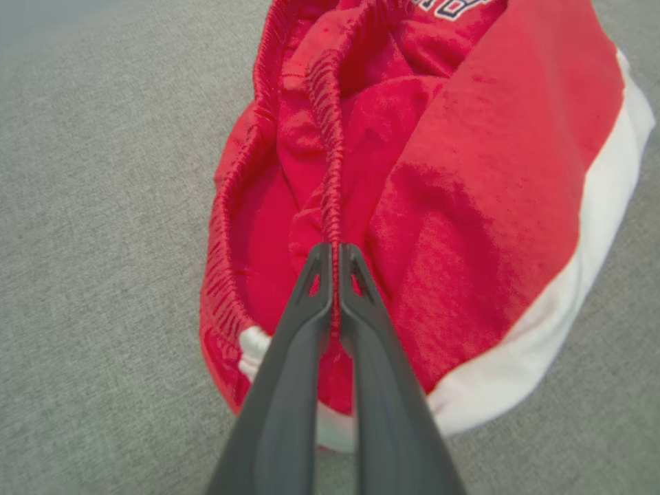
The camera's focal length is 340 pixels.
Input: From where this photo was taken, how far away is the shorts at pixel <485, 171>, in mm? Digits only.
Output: 107
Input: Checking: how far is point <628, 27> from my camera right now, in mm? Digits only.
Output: 216
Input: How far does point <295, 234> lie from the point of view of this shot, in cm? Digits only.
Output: 13.4
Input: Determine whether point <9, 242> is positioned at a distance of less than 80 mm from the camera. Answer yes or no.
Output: no
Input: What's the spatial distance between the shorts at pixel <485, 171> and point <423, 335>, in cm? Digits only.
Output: 5.6
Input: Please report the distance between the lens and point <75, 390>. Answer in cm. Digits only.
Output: 12.1
